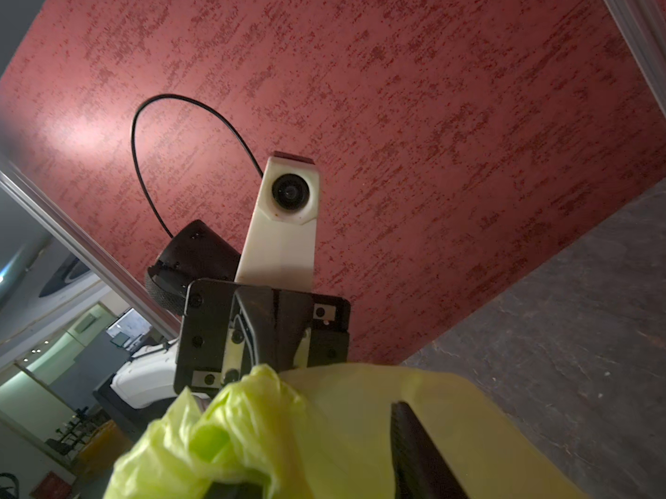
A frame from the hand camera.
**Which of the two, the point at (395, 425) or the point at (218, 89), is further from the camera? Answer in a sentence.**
Of the point at (395, 425) and the point at (218, 89), the camera is farther from the point at (218, 89).

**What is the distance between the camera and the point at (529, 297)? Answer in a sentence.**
Judging by eye, the point at (529, 297) is 570 mm from the camera.

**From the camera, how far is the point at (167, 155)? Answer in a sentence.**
The z-distance from the camera to the point at (167, 155) is 617 mm.

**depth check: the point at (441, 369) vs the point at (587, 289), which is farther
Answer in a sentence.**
Of the pair the point at (441, 369) and the point at (587, 289), the one farther out is the point at (441, 369).

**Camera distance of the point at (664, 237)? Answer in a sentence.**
Seen from the camera, the point at (664, 237) lies at a depth of 467 mm.

